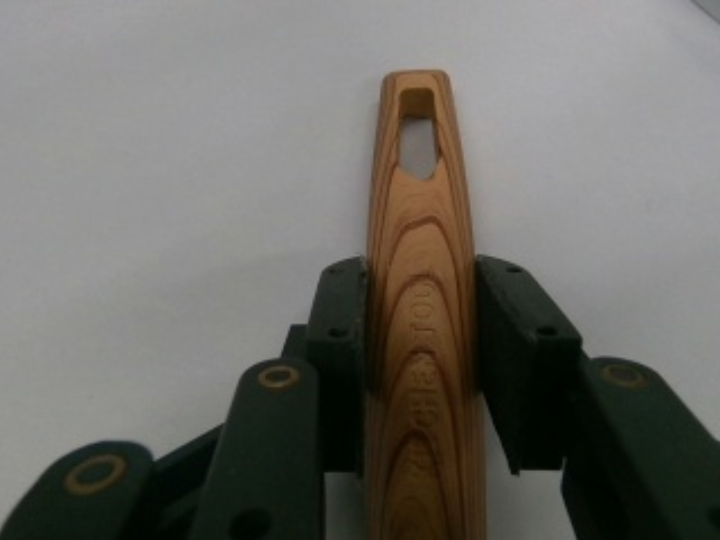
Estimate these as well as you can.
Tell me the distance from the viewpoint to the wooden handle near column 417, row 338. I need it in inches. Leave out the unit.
3.4
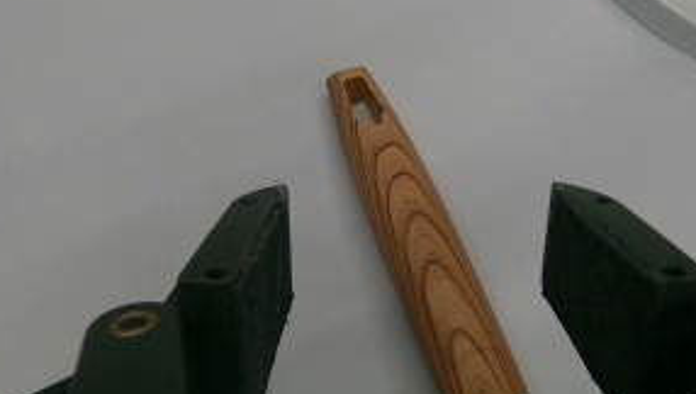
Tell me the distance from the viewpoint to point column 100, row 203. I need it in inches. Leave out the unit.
6.8
